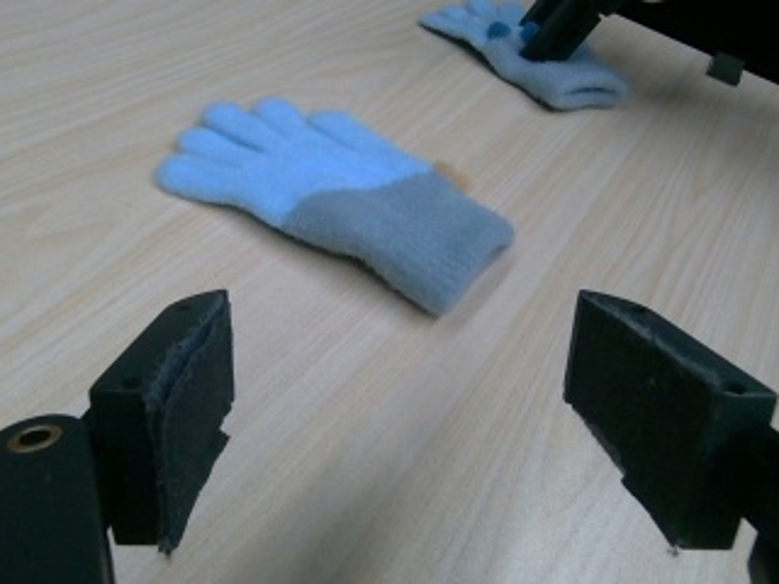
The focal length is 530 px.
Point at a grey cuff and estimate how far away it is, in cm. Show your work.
Location: (422, 234)
Edges: (338, 190), (481, 269)
Size in the image = √((481 - 338)² + (269 - 190)²) = 163 px
True size ≈ 5.9 cm
Distance = focal length × true size / size in the image = 530 × 5.9 / 163 = 19.2 cm
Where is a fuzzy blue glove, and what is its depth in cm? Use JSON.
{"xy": [278, 164], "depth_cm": 20.6}
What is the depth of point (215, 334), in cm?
8.8
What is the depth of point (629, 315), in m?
0.086
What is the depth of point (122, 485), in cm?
6.8
